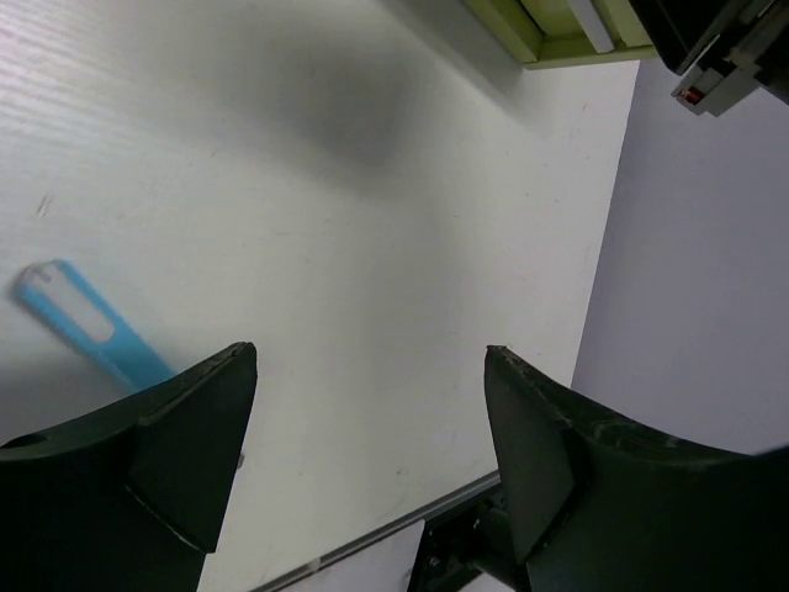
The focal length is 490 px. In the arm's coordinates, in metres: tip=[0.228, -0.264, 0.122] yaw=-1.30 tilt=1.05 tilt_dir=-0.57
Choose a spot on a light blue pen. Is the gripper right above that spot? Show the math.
Light blue pen: at (51, 289)
Spot straight below the gripper: (181, 298)
Offset right in the image ≈ -0.052 m
Offset up in the image ≈ 0.017 m
Image right, in the arm's axes = (cos(yaw), sin(yaw)) = (cos(-1.30), sin(-1.30)) = (0.267, -0.964)
Image up, in the arm's axes = (-sin(yaw), cos(yaw)) = (0.964, 0.267)
Move = offset right × image right + offset up × image up = -0.052 × (0.267, -0.964) + 0.017 × (0.964, 0.267) = (0.003, 0.055) m
Goal = tip + move = (0.228, -0.264) + (0.003, 0.055) = (0.231, -0.209) m
Distance to move = √(0.003² + 0.055²) = 0.055 m
Lined up (within 0.02 m)? 0.055 ≥ 0.02, so no
